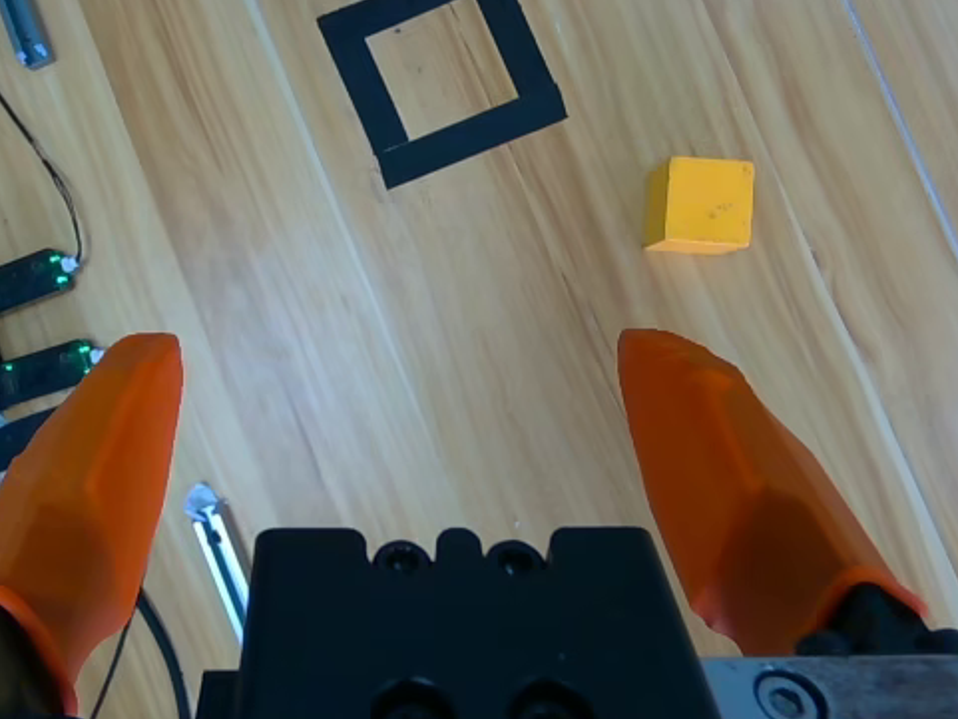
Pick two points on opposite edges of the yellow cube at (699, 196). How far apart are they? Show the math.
True span ≈ 4.5 cm
Endpoints: (699, 158), (699, 253)
Apparent span = 253 - 158 = 95 px
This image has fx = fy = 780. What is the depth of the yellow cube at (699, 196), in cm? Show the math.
Distance from the camera = focal length * true span / apparent span = 780 * 4.5 / 95 = 36.9 cm
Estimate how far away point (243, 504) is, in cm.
41.6
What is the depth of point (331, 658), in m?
0.069
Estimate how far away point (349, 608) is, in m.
0.074
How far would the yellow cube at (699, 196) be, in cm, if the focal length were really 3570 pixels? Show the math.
Distance from the camera = focal length * true span / apparent span = 3570 * 4.5 / 95 = 169.1 cm
